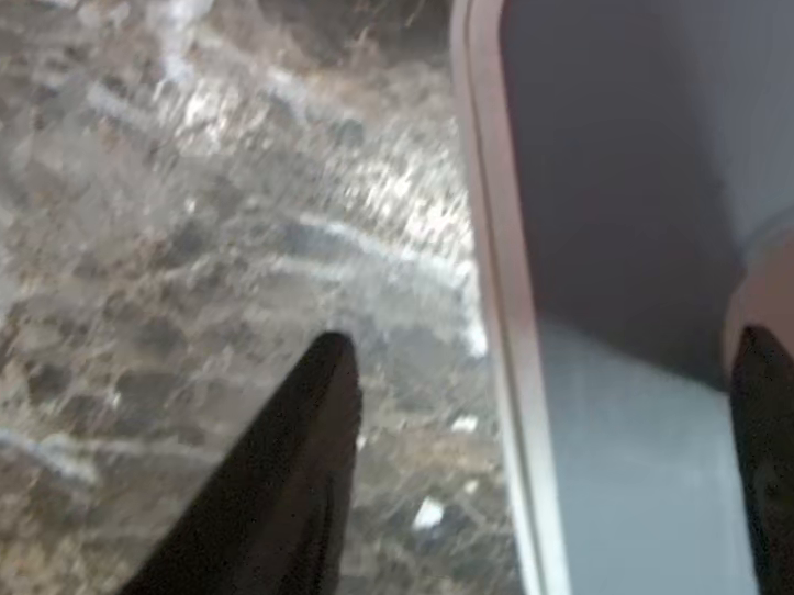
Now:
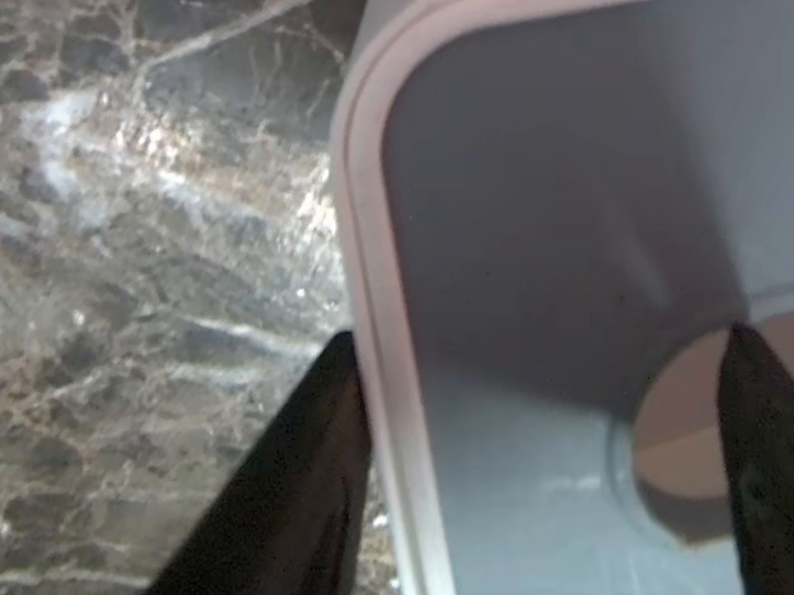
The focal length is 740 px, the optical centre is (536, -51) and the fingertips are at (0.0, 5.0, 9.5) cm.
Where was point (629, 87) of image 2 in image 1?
out of view
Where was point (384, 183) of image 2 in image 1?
[501, 59]
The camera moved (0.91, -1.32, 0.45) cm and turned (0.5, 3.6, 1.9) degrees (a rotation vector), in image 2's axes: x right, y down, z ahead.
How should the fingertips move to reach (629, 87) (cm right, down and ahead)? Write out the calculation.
Match in image 1: out of view, so can't triangulate
Depth by eye ≈ 8.2 cm
Right of the camera = (x - centre x) · depth / focal length = (629 - 536) · 8.2 / 740 = 1.0 cm
Down from the camera = (y - centre y) · depth / focal length = (87 - (-51)) · 8.2 / 740 = 1.5 cm
Offset = (right, down, depth) - fingertips = (1.0, 1.5, 8.2) - (0.0, 5.0, 9.5) = (1.0, -3.5, -1.3) cm
Between the fingers? no
